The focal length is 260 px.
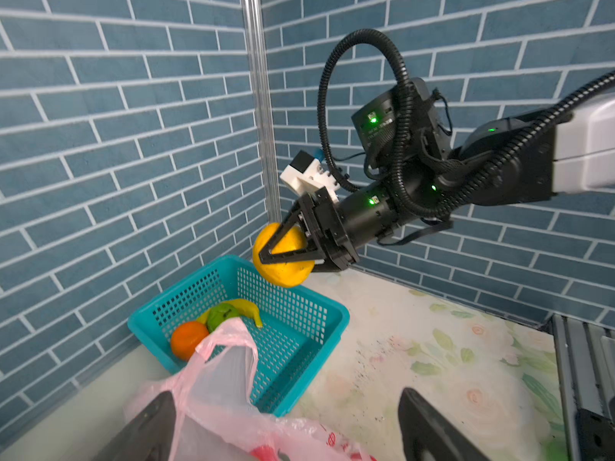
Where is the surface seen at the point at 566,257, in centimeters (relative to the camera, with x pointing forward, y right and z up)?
(53.7, 48.8, -5.1)

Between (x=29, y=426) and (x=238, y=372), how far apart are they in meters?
0.484

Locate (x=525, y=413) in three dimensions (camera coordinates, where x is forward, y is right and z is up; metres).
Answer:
(0.416, 0.340, -0.269)

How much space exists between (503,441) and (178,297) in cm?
60.8

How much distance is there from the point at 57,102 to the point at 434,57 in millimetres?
640

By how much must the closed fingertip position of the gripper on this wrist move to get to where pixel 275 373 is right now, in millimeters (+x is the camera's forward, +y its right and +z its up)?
(380, -54, -198)

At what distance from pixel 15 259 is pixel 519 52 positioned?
85.3 centimetres

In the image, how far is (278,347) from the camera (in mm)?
521

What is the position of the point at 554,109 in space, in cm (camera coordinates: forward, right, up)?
(21.9, 18.2, 8.3)

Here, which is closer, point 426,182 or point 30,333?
point 426,182

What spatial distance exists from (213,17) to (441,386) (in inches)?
32.63

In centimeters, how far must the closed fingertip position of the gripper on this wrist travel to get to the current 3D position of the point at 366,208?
22.8

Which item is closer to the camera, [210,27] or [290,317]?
[290,317]

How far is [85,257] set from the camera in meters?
0.445

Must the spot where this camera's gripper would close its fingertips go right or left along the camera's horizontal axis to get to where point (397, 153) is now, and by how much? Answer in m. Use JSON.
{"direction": "right", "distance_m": 0.096}

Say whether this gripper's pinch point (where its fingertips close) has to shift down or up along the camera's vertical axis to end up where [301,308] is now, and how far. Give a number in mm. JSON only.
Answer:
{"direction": "down", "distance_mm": 94}

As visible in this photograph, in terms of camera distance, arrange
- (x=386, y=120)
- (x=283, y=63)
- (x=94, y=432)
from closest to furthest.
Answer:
(x=386, y=120), (x=94, y=432), (x=283, y=63)

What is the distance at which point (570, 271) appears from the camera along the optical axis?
54.2cm

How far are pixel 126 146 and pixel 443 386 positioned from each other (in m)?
0.708

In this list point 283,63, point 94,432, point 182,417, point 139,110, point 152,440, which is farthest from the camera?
point 283,63

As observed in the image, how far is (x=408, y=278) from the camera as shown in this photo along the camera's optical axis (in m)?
0.736

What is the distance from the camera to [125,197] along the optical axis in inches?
19.22

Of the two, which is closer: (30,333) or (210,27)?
(30,333)

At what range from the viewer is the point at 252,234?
83.8 cm

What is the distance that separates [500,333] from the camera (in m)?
0.549

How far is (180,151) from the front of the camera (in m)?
0.571

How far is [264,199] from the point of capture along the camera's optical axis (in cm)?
85.5
